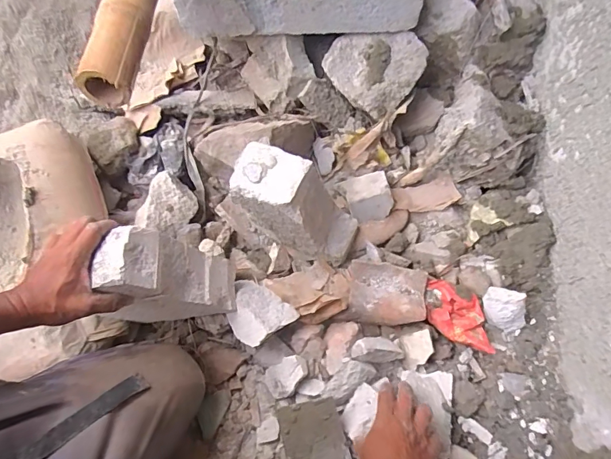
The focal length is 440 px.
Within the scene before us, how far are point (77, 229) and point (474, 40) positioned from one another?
0.687 metres

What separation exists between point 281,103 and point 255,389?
1.565 ft

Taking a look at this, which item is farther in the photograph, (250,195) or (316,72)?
(316,72)

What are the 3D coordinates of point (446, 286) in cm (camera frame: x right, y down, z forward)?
(21.6, 8.7, 67.8)

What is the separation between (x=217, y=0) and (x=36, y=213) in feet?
1.386

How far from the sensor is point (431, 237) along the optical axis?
0.746 m

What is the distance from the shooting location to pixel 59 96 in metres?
0.825

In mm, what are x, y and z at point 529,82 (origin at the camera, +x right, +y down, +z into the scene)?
(398, -261, 788)

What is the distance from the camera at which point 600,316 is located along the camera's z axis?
560mm

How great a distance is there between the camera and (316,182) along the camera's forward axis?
60.2 cm

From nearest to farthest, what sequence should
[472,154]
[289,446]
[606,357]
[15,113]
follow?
[606,357] → [289,446] → [472,154] → [15,113]

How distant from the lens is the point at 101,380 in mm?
529

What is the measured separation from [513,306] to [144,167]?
0.650 metres

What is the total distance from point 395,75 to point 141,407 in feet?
2.053

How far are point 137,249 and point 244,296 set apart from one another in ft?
0.639

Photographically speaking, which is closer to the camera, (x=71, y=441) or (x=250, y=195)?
(x=71, y=441)

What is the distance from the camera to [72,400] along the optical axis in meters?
0.493

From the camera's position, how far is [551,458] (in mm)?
618

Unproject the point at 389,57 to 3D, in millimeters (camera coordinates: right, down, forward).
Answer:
(141, -290, 748)

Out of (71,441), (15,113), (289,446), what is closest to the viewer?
(71,441)

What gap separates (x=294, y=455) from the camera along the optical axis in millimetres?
621

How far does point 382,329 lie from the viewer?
2.289 ft
